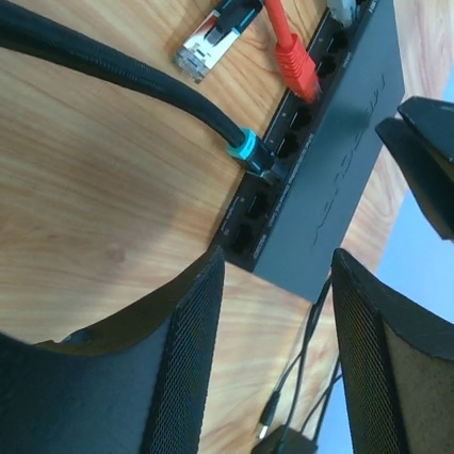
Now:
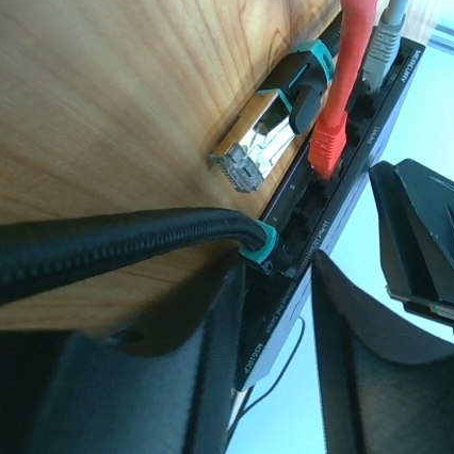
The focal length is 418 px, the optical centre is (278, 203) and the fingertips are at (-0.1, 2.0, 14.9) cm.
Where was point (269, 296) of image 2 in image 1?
[269, 199]
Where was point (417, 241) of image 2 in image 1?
[446, 174]
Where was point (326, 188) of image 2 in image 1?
[310, 109]
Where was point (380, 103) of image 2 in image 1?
[352, 34]
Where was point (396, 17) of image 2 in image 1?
out of view
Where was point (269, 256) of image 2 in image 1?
[252, 154]
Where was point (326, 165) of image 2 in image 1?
[299, 85]
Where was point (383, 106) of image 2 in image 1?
[354, 35]
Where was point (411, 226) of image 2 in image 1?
[435, 160]
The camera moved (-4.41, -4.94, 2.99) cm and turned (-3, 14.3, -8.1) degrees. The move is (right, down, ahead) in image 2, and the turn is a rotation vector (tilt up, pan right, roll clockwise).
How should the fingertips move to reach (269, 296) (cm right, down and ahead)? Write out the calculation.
In image 1: (269, 199)
Lens distortion: small
Without the rotation = (269, 199) rotated by (3, -14.3, 8.1) degrees = (164, 168)
Disparity in y = 168 − 296 = -128 px
Pixels from centre = 168 − 203 = -35 px
Depth = (focal length × move down − pixels from centre × move ahead) ÷ disparity = (418 × (-4.94) − (-35) × 2.99) ÷ (-128) = (-2064.92 − (-104.65)) ÷ (-128) = -1960.27 ÷ (-128) = 15.3 cm
Right of the camera = (x − centre x) × depth ÷ focal length = (269 − 278) × 15.3 ÷ 418 = -0.3 cm
Down from the camera = (y − centre y) × depth ÷ focal length = (296 − 203) × 15.3 ÷ 418 = 3.4 cm
From the fingertips = (right, down, depth) − fingertips = (-0.3, 3.4, 15.3) − (-0.1, 2.0, 14.9) = (-0.2, 1.4, 0.4) cm
Would the fingertips close on that exact spot? maybe
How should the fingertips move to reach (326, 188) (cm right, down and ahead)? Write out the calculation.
In image 1: (310, 109)
Lens distortion: small
Without the rotation = (310, 109) rotated by (3, -14.3, 8.1) degrees = (220, 83)
Disparity in x = 220 − 326 = -106 px
Pixels from centre = 220 − 278 = -58 px
Depth = (focal length × move right − pixels from centre × move ahead) ÷ disparity = (418 × (-4.41) − (-58) × 2.99) ÷ (-106) = (-1843.38 − (-173.42)) ÷ (-106) = -1669.96 ÷ (-106) = 15.8 cm
Right of the camera = (x − centre x) × depth ÷ focal length = (326 − 278) × 15.8 ÷ 418 = 1.8 cm
Down from the camera = (y − centre y) × depth ÷ focal length = (188 − 203) × 15.8 ÷ 418 = -0.6 cm
From the fingertips = (right, down, depth) − fingertips = (1.8, -0.6, 15.8) − (-0.1, 2.0, 14.9) = (1.9, -2.6, 0.9) cm
Would the fingertips close on that exact spot? no
